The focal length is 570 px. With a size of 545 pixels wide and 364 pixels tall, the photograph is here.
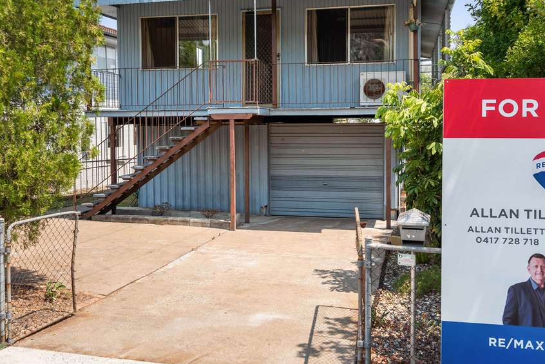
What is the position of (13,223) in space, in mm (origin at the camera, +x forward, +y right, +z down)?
(5238, -2392, 384)

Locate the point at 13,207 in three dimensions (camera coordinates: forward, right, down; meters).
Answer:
(6.15, -2.81, 0.27)

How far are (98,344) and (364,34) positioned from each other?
9.42 meters

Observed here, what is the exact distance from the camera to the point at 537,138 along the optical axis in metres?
3.94

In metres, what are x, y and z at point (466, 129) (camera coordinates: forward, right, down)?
(4.05, 1.36, -0.37)

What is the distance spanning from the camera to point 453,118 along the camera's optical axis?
4.06m

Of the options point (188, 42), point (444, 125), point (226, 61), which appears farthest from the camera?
point (188, 42)

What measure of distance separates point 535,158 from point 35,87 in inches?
202

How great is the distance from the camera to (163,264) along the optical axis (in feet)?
28.6

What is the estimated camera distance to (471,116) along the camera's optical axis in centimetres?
403

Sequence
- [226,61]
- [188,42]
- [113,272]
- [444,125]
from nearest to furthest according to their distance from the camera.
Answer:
[444,125], [113,272], [226,61], [188,42]

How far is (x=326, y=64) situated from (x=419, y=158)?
22.6 ft

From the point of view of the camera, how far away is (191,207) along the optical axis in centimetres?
1400

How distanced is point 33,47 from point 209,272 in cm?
391

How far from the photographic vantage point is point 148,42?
13.7m

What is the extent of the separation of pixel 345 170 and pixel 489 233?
366 inches

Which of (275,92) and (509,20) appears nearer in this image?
(275,92)

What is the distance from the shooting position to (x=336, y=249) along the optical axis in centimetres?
988

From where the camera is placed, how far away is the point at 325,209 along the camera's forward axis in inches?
535

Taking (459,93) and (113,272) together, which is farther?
(113,272)

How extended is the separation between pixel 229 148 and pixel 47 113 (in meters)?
6.90

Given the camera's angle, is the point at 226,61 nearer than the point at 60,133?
No

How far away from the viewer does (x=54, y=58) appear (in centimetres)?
638
